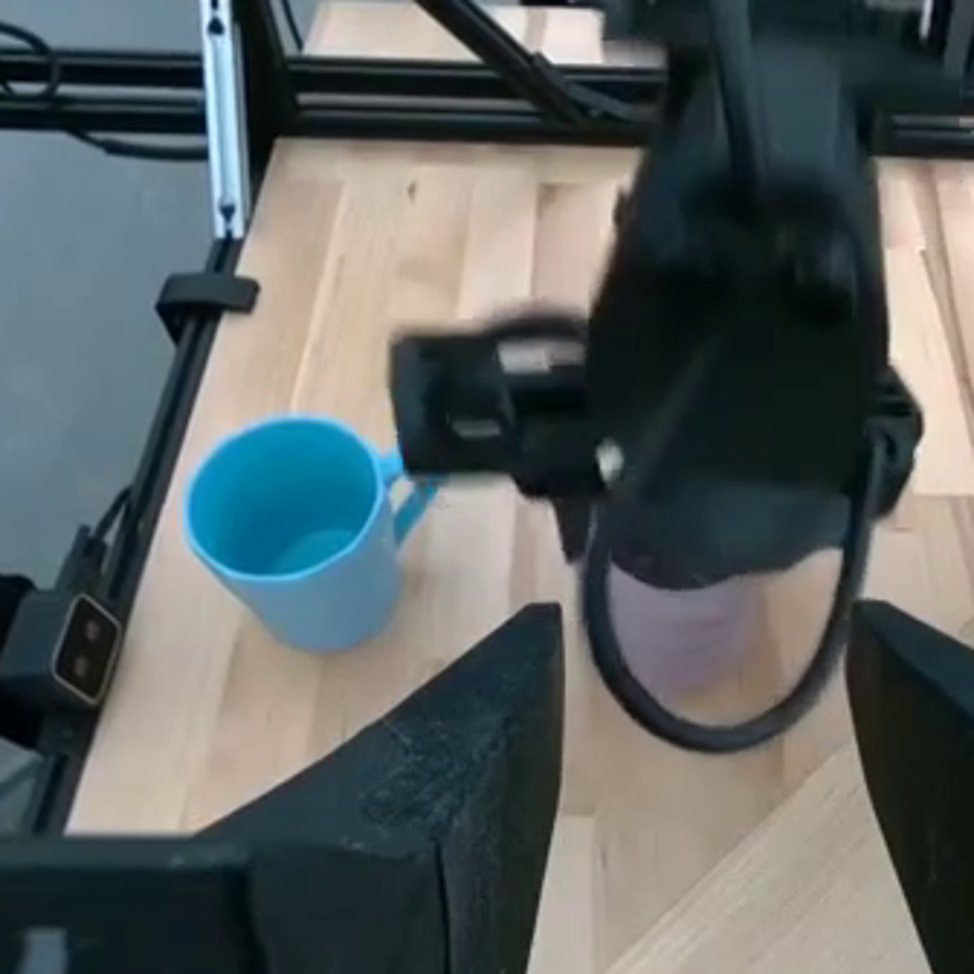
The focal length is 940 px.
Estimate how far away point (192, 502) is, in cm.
41.3
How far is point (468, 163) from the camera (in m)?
0.698
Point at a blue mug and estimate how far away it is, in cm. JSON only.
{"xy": [297, 529], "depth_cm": 48.9}
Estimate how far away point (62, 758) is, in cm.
44.0
